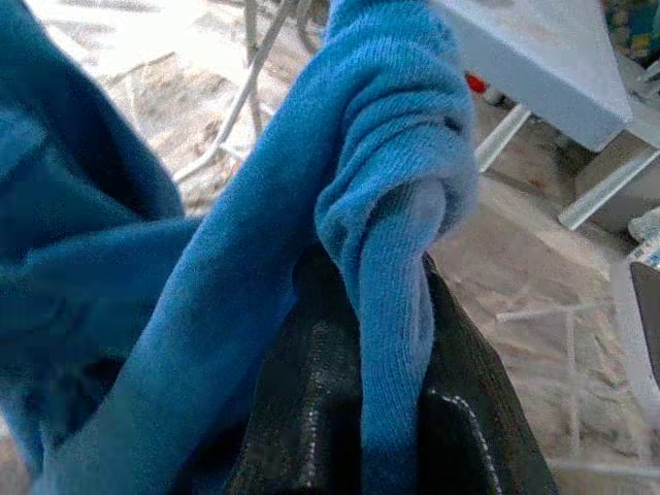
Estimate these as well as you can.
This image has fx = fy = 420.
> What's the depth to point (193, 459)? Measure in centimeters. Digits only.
9.8
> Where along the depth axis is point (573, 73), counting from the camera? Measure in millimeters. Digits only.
431
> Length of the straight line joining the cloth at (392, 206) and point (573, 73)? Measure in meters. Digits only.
0.476
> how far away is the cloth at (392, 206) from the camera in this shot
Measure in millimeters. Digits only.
59
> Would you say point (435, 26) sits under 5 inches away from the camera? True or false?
True.
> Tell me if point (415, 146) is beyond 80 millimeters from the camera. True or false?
False.
